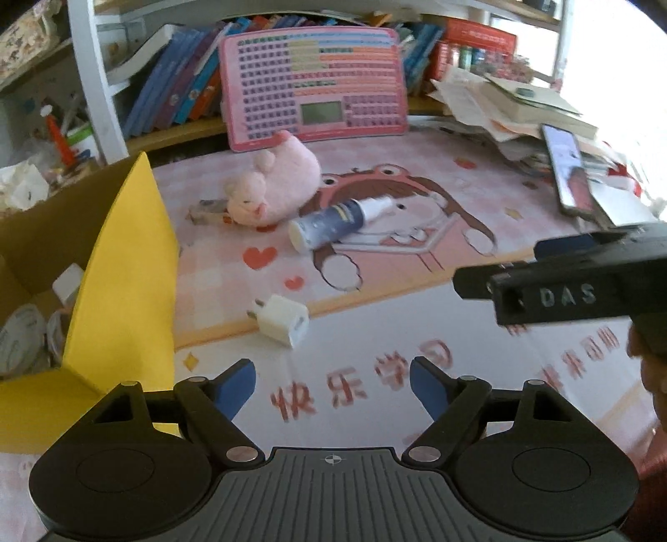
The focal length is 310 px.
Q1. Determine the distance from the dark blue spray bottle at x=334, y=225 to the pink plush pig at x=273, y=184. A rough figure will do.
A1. 3 inches

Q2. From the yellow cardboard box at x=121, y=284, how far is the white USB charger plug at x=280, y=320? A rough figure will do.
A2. 4 inches

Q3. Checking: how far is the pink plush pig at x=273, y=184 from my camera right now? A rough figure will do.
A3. 11 inches

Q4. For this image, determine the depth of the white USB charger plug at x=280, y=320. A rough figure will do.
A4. 9 inches

